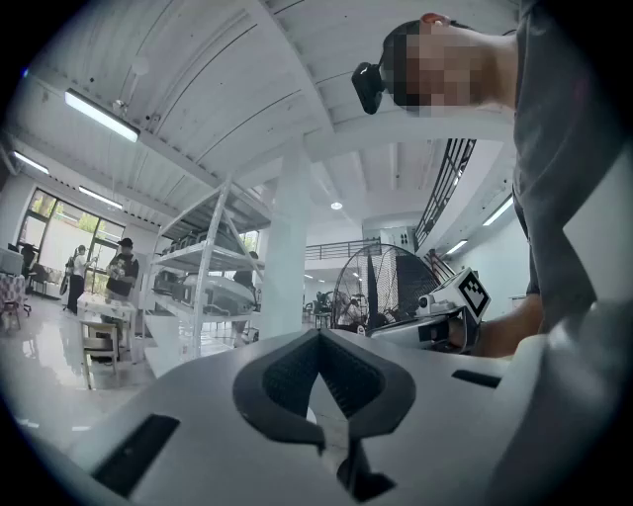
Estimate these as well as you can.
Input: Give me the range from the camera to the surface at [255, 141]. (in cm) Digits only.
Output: 152
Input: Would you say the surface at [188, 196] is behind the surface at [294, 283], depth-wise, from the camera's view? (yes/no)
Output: yes
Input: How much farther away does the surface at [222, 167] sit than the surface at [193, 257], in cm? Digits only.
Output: 74
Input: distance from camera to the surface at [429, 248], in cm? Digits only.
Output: 381
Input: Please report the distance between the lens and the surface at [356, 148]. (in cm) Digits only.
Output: 133
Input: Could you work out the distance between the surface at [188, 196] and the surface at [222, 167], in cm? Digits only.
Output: 135
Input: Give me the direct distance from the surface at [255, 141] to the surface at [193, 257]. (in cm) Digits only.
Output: 152
